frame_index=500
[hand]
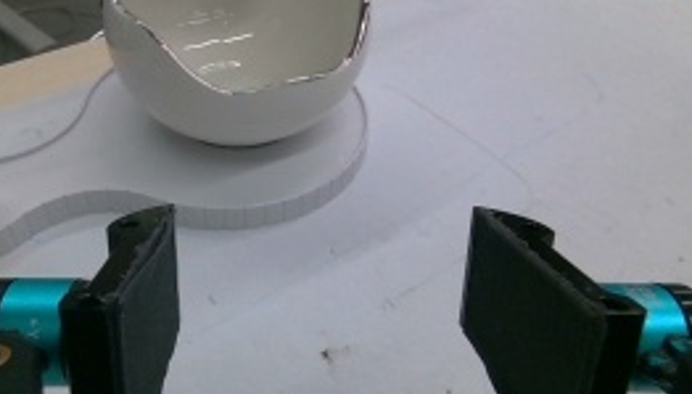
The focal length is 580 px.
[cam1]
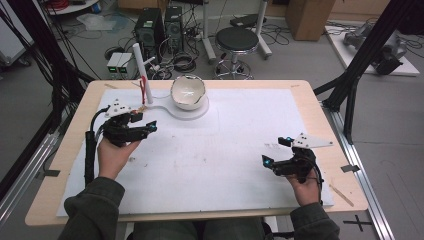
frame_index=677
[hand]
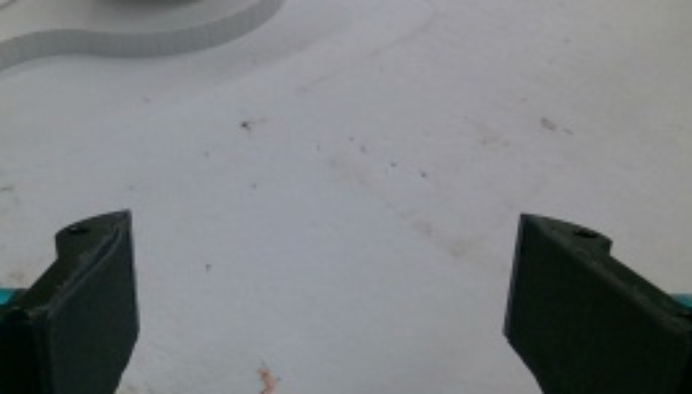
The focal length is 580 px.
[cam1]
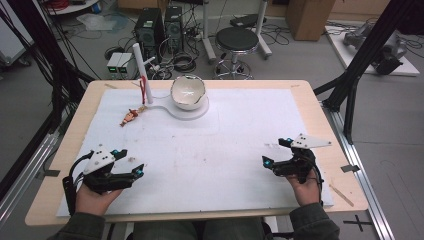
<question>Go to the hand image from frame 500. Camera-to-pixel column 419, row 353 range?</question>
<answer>Around 25.1cm.</answer>
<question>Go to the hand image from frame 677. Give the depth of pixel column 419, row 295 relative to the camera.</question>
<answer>Around 21.5cm.</answer>
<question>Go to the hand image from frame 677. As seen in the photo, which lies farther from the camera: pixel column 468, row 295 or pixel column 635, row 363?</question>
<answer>Pixel column 468, row 295.</answer>
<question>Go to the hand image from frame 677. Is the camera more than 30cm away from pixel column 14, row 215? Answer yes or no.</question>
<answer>No.</answer>
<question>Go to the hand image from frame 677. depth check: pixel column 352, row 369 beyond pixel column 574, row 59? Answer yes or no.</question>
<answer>No.</answer>
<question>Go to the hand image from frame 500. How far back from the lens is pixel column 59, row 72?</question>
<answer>Around 39.1cm.</answer>
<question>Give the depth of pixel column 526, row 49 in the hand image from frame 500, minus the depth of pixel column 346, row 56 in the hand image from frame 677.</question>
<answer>12.4cm.</answer>
